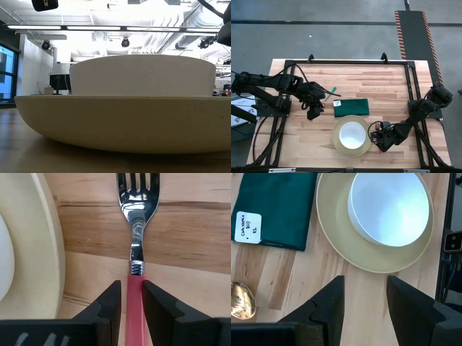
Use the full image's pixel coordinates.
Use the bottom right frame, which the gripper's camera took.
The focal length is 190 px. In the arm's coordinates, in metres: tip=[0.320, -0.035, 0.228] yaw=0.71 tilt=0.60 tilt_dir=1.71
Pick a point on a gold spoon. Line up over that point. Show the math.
Gold spoon: at (236, 301)
Where the gripper would land: (310, 282)
Gap right in the picture ~ -0.110 m
Gap up in the picture ~ -0.027 m
Picture right, in the arm's axes = (cos(yaw), sin(yaw)) = (cos(0.71), sin(0.71)) = (0.758, 0.652)
Picture up, in the arm's axes = (-sin(yaw), cos(yaw)) = (-0.652, 0.758)
Move = gap right * picture right + gap up * picture up = -0.110 * (0.758, 0.652) + (-0.027) * (-0.652, 0.758) = (-0.066, -0.092) m
Goal = tip + move = (0.320, -0.035) + (-0.066, -0.092) = (0.254, -0.127) m
Length of the move = sqrt((-0.066)**2 + (-0.092)**2) = 0.113 m
Lined up before the move (within 0.02 m)? 0.113 >= 0.02, so no
